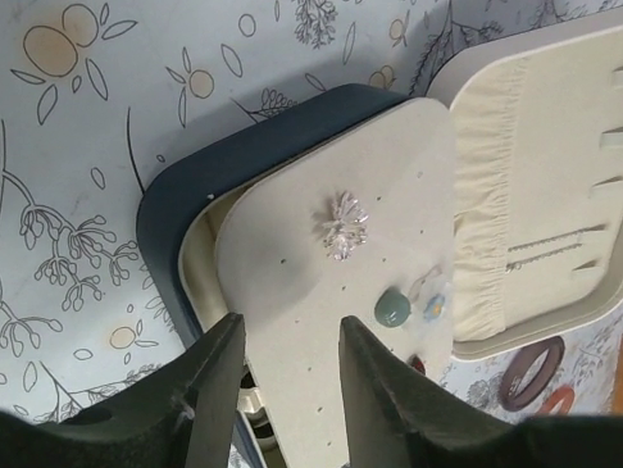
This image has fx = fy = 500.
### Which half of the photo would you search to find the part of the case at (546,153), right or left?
Right

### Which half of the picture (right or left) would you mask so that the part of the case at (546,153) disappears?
Right

